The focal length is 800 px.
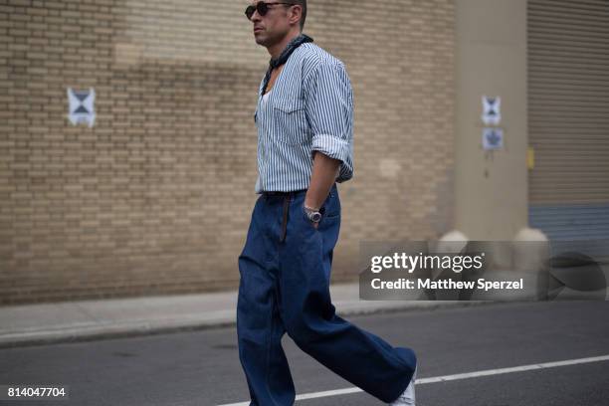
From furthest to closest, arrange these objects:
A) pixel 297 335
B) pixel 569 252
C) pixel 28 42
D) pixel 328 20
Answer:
pixel 569 252, pixel 328 20, pixel 28 42, pixel 297 335

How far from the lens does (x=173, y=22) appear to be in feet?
33.4

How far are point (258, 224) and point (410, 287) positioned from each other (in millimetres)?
7380

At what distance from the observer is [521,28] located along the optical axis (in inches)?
496

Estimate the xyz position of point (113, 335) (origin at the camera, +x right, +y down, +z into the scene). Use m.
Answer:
(-1.89, 1.32, 7.96)

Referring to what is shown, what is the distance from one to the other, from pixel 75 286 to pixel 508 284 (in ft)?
18.7

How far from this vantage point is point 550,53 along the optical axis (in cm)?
1304

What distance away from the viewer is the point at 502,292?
35.0ft

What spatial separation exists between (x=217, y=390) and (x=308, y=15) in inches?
257

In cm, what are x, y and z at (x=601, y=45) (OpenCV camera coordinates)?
(502, -266, 1357)

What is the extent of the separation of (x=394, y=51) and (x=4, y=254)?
597 centimetres

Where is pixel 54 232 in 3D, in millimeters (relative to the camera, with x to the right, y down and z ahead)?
(-2990, 351, 9602)

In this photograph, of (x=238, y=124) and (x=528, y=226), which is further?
(x=528, y=226)

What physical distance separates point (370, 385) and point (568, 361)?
321 centimetres

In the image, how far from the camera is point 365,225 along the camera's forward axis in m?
11.4

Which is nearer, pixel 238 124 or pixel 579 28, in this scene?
pixel 238 124

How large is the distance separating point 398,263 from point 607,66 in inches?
208

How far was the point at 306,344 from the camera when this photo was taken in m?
3.58

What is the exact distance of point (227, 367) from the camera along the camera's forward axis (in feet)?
21.1

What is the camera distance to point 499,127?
12.5 metres

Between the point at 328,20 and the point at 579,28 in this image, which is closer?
the point at 328,20

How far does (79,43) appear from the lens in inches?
379

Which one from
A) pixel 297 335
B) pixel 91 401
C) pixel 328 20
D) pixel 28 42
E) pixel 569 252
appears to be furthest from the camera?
pixel 569 252
